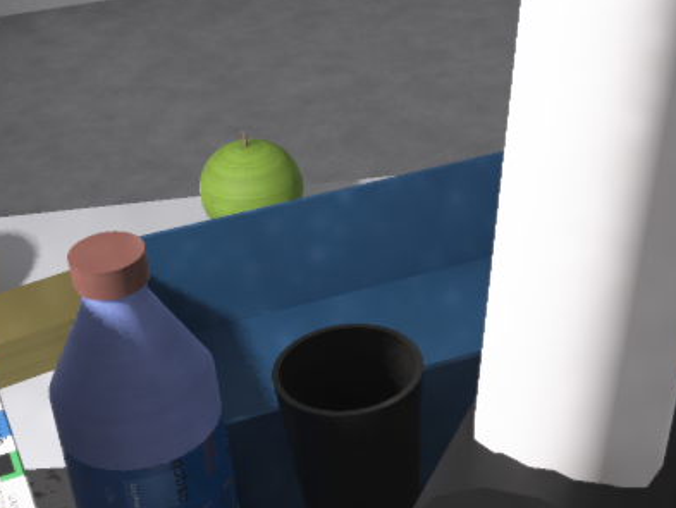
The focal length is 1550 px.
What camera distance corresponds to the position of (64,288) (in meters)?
0.92

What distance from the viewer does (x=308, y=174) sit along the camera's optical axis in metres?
2.52

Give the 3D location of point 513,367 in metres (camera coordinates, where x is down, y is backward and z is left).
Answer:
(0.037, -0.499, -0.057)

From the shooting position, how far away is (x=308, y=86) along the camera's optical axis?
2.79m

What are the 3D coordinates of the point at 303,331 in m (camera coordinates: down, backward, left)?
(0.045, -0.905, 0.020)

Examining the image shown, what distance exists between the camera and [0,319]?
35.36 inches

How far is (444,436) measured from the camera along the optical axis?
30.41 inches

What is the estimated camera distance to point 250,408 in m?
0.85

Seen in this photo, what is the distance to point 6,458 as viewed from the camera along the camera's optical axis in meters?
0.49

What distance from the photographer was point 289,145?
260.9cm

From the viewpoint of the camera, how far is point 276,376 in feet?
2.25
